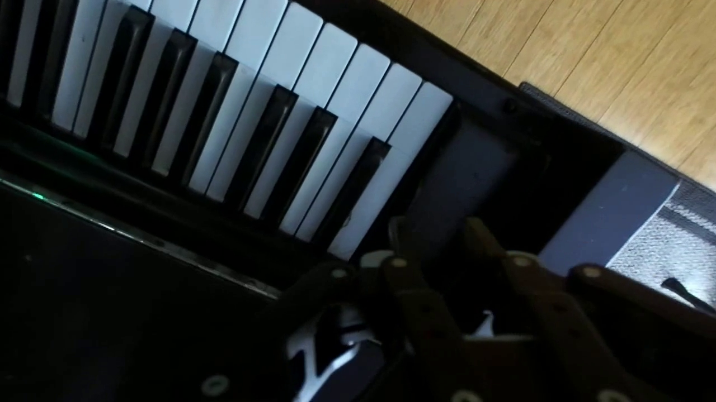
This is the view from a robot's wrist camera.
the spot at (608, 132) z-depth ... 107 cm
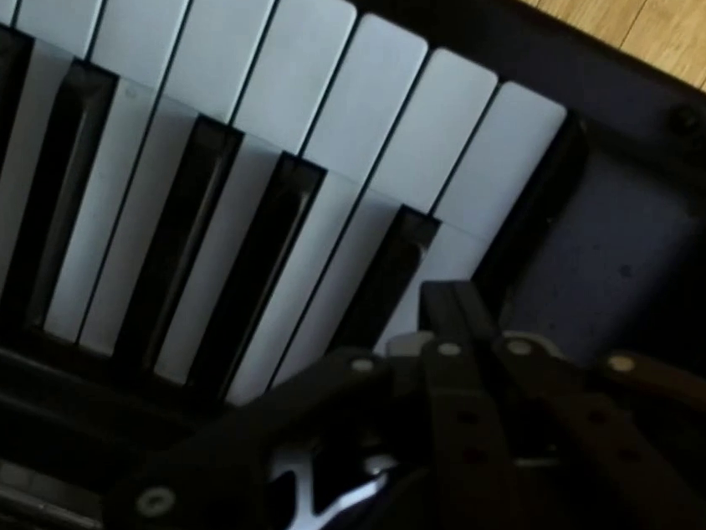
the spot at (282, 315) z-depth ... 22 cm
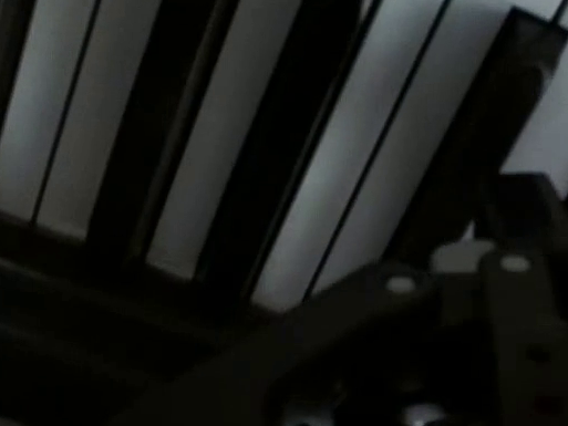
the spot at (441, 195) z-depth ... 19 cm
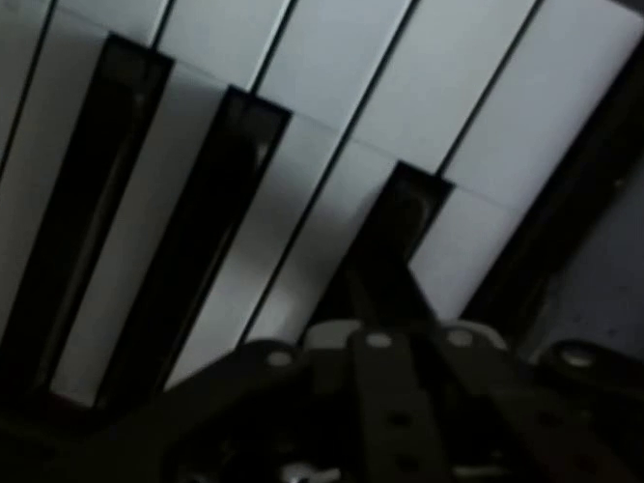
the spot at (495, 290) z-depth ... 18 cm
